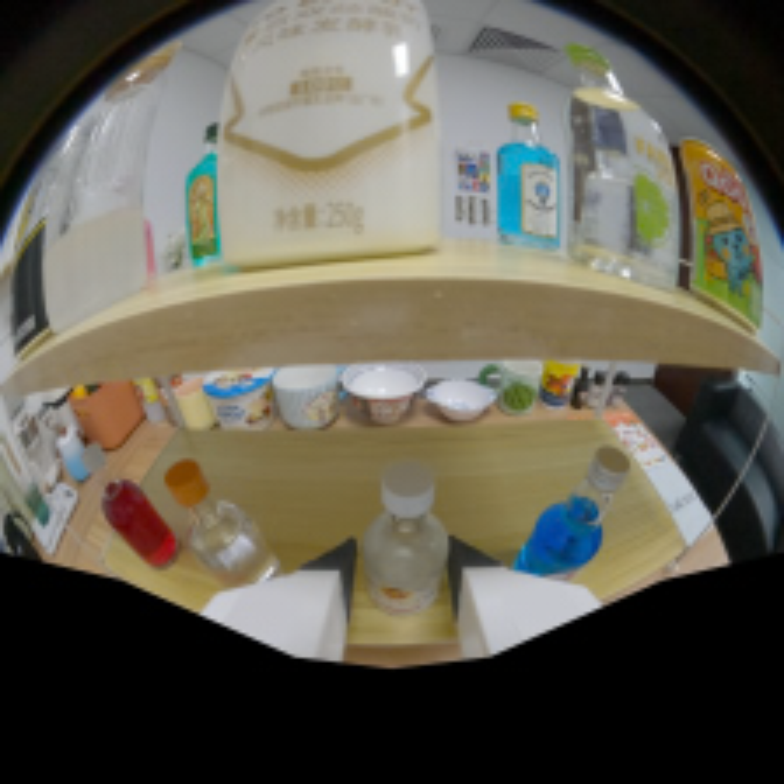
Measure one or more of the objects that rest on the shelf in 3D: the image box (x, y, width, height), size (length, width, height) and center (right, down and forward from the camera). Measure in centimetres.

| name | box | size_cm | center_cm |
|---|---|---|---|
| clear bottle with orange cap | [164, 458, 116, 130] | [3.6, 2.6, 9.7] | [-7.9, 7.8, 12.1] |

